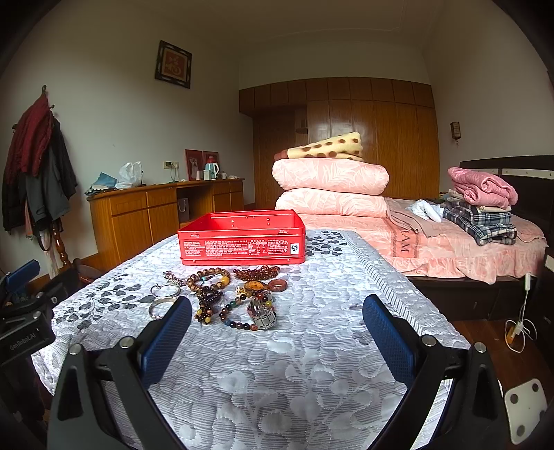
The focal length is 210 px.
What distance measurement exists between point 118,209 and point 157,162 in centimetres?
104.3

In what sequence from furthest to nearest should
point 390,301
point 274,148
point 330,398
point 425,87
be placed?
point 274,148, point 425,87, point 390,301, point 330,398

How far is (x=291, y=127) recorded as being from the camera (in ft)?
12.707

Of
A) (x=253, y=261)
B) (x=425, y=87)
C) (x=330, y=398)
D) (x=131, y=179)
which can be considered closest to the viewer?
(x=330, y=398)

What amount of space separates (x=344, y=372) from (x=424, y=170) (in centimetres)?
382.2

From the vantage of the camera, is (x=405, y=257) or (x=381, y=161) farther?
(x=381, y=161)

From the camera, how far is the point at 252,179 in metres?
4.449

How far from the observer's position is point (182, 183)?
200.2 centimetres

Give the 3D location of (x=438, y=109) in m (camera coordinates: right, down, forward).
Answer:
(2.733, -2.146, 2.341)

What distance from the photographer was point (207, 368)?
0.507 ft

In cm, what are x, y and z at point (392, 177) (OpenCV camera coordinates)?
(193.1, -98.1, 309.9)

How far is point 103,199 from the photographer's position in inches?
49.26

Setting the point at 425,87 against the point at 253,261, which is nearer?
the point at 253,261

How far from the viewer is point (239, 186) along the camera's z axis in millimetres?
3130

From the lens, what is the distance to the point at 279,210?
1.965ft

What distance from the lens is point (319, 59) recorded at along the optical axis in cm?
289.7

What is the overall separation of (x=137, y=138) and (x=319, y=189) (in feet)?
6.751

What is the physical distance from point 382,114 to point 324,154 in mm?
2797

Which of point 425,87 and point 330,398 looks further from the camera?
point 425,87

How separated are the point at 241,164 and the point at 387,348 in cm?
421.6

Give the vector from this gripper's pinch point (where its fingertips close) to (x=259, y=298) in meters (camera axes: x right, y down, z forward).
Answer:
(-0.022, 0.041, 0.127)

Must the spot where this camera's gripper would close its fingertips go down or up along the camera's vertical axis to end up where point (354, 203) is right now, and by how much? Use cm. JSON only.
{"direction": "up", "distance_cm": 21.1}

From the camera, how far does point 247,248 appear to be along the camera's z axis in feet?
1.267

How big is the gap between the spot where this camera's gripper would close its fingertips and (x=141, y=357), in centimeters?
8.8

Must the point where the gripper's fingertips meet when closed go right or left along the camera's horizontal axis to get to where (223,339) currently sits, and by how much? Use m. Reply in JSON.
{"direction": "left", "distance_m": 0.058}

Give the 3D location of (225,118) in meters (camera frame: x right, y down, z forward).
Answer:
(-0.921, -2.081, 3.301)

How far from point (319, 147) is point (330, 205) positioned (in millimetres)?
349
